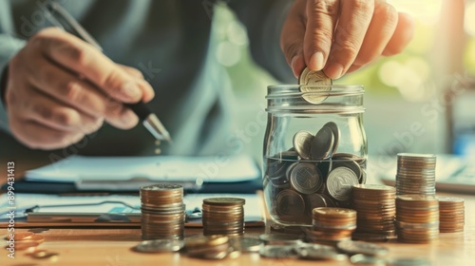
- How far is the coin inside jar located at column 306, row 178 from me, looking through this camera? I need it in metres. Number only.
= 0.615
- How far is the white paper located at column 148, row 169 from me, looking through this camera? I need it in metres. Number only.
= 0.811
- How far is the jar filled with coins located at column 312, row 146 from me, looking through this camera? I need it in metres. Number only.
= 0.626
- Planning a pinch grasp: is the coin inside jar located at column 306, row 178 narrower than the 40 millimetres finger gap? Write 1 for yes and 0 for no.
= 1
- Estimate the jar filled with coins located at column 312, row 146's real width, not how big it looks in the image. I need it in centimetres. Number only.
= 7.5
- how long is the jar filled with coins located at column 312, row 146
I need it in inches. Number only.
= 4.3
